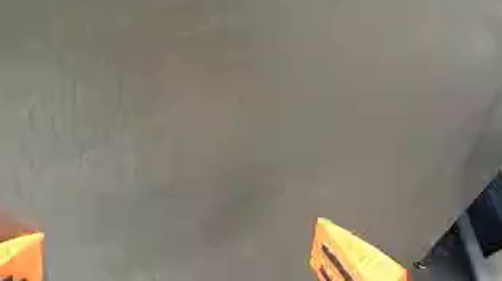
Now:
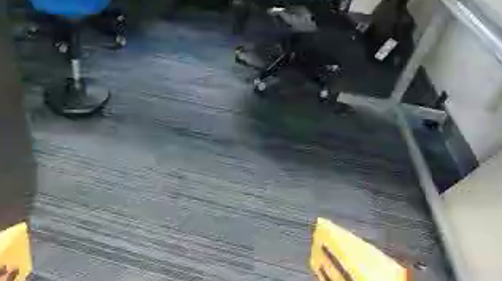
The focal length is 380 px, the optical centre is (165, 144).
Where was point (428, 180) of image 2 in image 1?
[474, 244]
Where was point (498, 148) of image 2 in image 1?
out of view
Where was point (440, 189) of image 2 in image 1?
[487, 252]
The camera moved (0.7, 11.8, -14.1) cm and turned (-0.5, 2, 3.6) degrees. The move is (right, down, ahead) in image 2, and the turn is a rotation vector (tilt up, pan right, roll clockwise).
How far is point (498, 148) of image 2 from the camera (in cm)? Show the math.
Same point in image 1: out of view, so can't triangulate
Depth ≈ 149.5 cm
